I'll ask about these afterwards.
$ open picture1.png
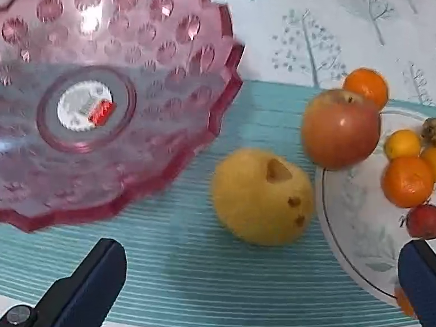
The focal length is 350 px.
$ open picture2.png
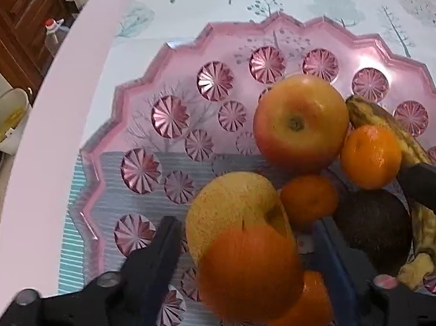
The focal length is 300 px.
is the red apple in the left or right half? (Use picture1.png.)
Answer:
right
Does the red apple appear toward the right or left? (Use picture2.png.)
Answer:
right
